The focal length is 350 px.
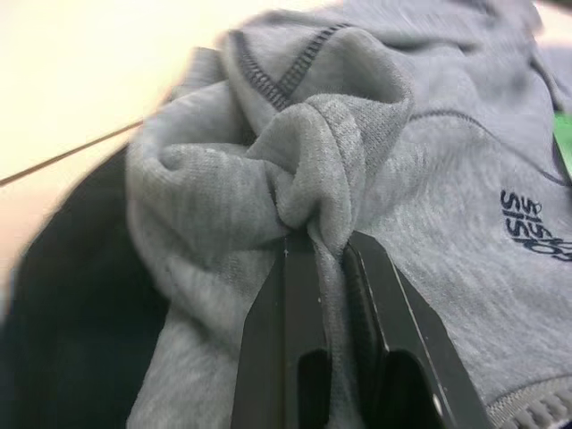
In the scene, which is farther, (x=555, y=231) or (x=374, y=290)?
(x=555, y=231)

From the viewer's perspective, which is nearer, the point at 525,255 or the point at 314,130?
the point at 314,130

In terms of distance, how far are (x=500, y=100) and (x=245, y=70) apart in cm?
14.0

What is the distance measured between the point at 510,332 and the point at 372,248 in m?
0.05

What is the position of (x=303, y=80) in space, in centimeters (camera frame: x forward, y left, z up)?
(11.4, -0.6, 4.4)

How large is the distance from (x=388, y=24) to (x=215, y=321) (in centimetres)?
16.7

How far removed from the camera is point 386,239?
0.10m

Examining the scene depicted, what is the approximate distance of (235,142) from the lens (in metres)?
0.12

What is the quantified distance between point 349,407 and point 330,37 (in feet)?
0.34

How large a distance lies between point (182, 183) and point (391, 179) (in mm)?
60

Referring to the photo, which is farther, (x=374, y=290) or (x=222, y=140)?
(x=222, y=140)

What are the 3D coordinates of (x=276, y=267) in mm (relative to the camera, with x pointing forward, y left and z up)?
(78, 2, -11)

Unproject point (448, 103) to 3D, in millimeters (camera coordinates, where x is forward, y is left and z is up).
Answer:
(140, -65, 45)

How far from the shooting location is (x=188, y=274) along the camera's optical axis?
90 millimetres

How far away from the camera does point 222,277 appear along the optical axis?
9.0cm

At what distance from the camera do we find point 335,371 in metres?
0.07

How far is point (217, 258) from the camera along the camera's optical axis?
90 mm

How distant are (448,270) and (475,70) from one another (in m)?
0.13

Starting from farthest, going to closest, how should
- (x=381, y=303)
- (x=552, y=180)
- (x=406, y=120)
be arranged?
(x=552, y=180)
(x=406, y=120)
(x=381, y=303)

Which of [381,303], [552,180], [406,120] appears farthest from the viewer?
[552,180]

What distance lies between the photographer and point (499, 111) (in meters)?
0.17

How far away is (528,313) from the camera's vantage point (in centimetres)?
10.1

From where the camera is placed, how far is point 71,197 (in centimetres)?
12.2
